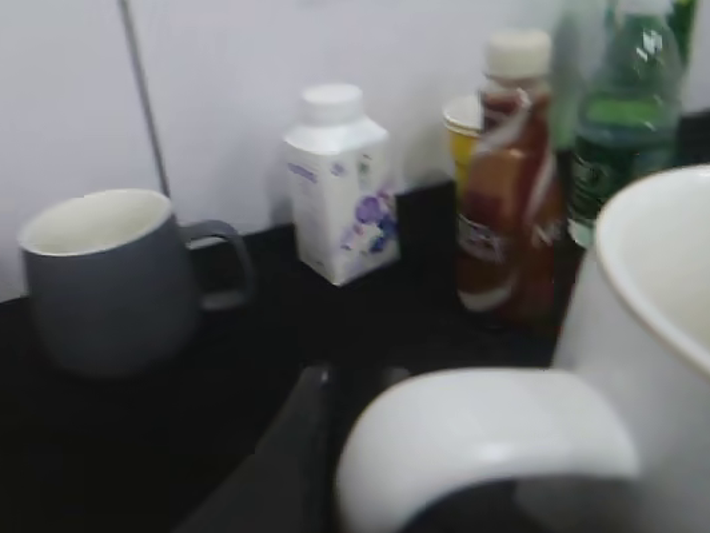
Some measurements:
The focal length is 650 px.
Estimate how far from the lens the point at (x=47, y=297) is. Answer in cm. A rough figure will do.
33 cm
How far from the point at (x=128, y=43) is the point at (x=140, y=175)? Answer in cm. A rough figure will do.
9 cm
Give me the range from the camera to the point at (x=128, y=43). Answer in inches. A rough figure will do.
17 in
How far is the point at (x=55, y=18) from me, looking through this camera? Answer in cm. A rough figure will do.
40 cm
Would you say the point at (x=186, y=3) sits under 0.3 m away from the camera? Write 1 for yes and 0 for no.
0
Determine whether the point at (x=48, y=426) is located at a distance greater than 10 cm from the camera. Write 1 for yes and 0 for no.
1
